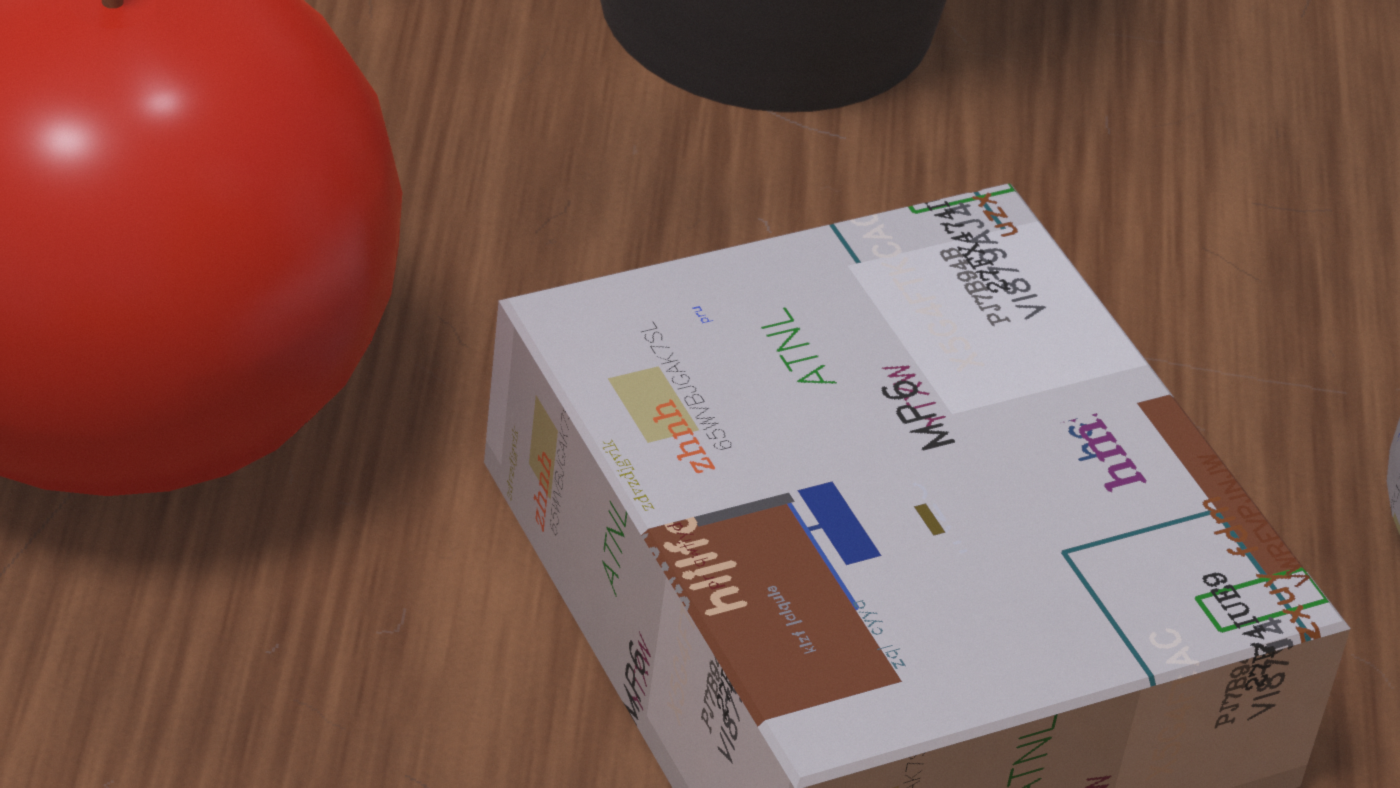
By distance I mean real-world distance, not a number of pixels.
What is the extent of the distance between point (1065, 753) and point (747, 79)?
0.458 ft

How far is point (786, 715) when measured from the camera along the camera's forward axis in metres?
0.415

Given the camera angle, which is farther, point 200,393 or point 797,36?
point 797,36

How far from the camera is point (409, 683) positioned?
0.452 meters

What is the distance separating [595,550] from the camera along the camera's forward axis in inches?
17.68

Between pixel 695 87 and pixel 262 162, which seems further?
pixel 695 87

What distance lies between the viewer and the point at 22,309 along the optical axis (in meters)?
0.427

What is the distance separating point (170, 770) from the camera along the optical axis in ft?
1.438

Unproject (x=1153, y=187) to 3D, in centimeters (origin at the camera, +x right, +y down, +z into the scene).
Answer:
(6.3, -2.9, 53.4)

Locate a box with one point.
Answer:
(901, 520)

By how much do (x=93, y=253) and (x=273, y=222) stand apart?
0.021 metres

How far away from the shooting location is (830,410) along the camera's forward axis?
451mm

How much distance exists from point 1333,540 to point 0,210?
17.4 cm

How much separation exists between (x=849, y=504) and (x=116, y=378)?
85 millimetres

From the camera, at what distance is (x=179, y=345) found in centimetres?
43.1

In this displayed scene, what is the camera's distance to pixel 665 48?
535 millimetres

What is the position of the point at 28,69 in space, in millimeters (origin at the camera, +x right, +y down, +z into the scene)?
(-75, -36, 430)

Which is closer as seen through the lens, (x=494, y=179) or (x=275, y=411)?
(x=275, y=411)
